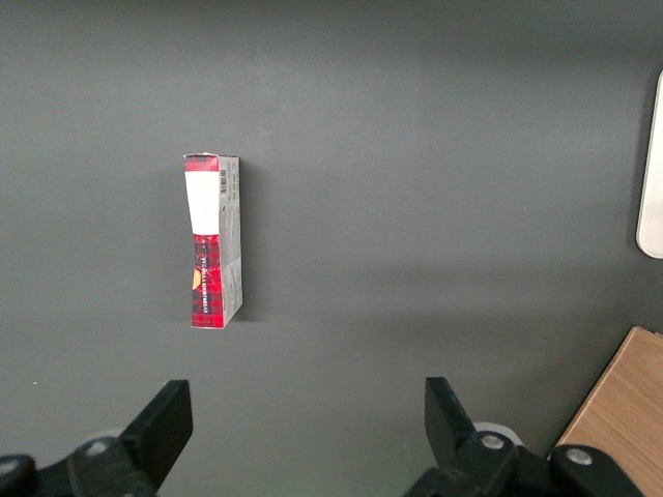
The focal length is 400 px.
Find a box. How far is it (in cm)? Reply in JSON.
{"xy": [210, 173], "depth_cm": 43.4}
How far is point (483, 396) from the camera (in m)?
0.60
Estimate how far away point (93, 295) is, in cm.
56.3
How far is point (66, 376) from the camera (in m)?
0.59
